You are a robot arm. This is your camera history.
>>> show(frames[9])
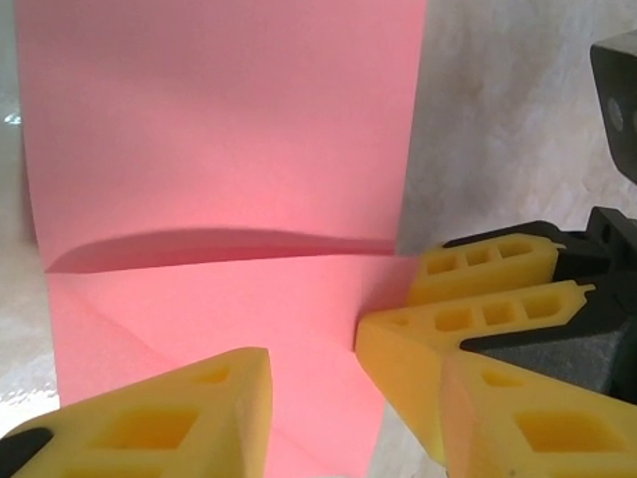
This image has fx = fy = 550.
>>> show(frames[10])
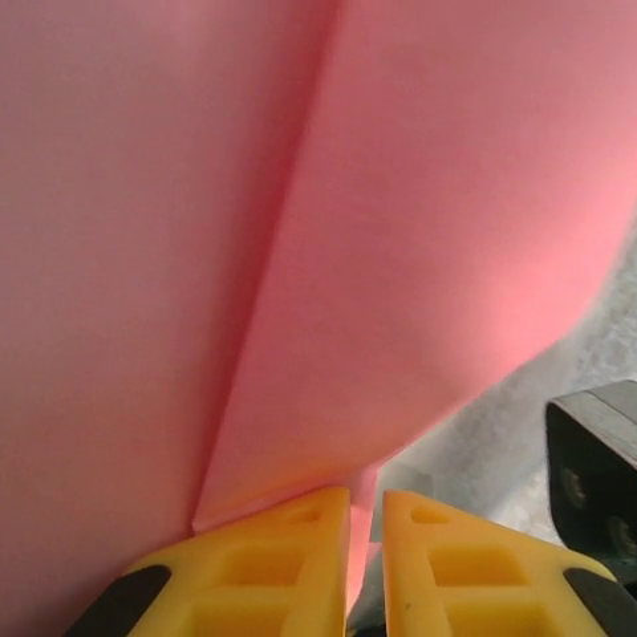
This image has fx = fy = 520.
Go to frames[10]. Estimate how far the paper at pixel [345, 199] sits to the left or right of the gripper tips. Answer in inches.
0.2 inches left.
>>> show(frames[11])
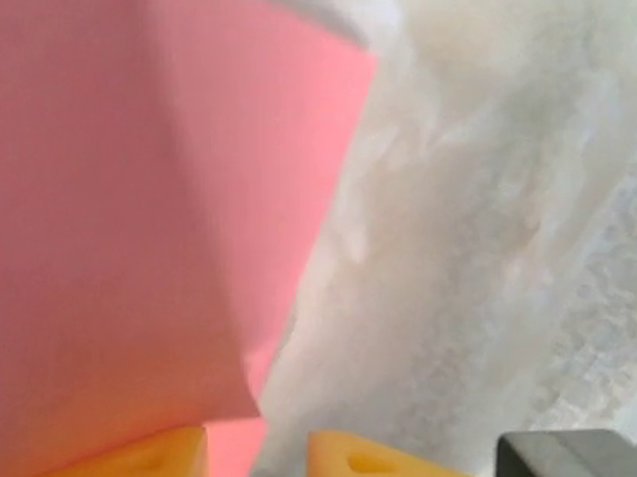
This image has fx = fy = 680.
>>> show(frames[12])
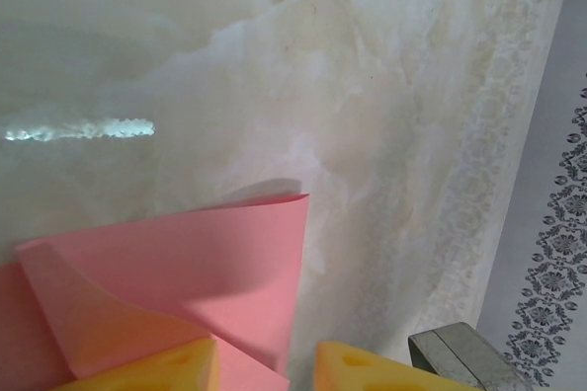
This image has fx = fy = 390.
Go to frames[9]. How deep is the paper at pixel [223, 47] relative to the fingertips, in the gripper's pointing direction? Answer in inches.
2.6 inches.
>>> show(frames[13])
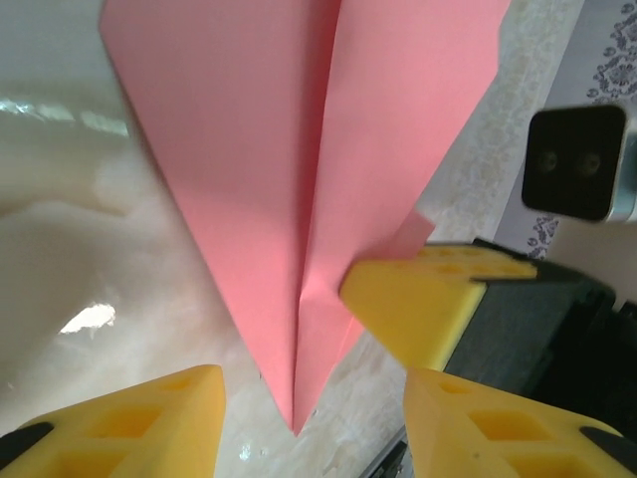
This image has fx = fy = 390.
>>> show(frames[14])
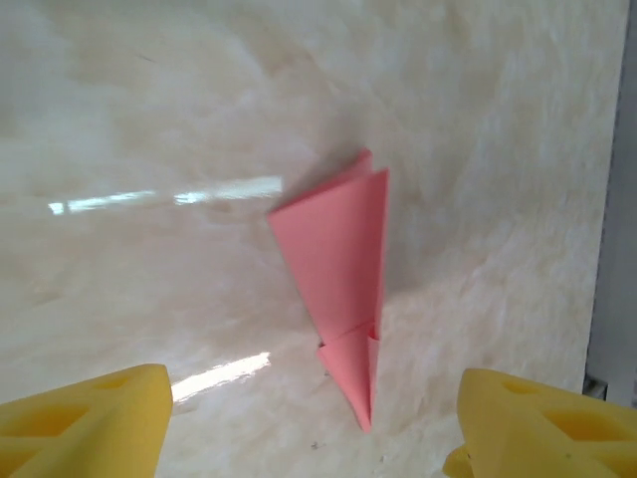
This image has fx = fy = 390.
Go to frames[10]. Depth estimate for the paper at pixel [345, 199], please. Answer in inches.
4.3 inches.
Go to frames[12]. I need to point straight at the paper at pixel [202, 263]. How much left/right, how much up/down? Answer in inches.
0.6 inches left / 0.8 inches up.
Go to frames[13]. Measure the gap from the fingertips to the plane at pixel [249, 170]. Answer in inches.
2.4 inches.
